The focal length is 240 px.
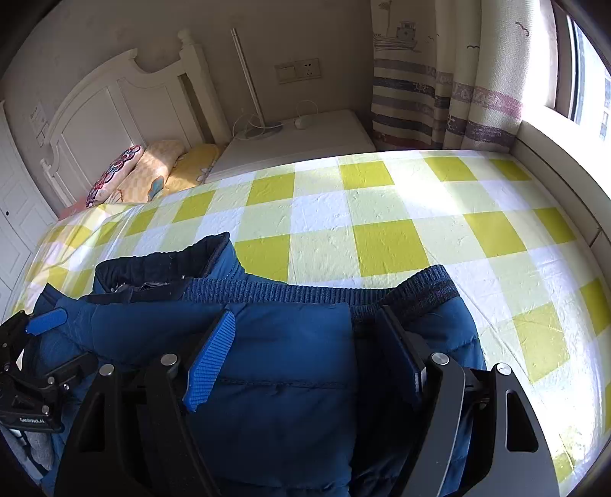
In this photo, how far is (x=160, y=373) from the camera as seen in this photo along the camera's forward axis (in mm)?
61

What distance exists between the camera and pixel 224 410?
0.272 ft

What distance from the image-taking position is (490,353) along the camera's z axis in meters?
0.115

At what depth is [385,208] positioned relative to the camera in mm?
222

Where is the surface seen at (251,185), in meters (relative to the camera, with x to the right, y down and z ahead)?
(-0.074, -0.089, 0.298)

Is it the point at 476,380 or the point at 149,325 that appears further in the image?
the point at 149,325

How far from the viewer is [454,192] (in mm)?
219

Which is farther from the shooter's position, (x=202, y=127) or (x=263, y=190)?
(x=202, y=127)

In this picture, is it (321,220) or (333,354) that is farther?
(321,220)

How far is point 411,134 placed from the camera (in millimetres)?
587

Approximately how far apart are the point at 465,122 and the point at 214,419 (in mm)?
442

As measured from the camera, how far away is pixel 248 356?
10.5cm

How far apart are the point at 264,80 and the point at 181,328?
3.202ft

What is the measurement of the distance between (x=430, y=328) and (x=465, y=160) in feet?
0.900

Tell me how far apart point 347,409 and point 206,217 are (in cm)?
26.3

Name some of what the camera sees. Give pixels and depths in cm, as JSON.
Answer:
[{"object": "blue padded jacket", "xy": [290, 356], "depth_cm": 10.6}]

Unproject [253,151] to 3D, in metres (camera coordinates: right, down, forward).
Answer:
(-0.180, -0.337, 0.717)

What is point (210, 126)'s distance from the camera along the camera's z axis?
84.8cm
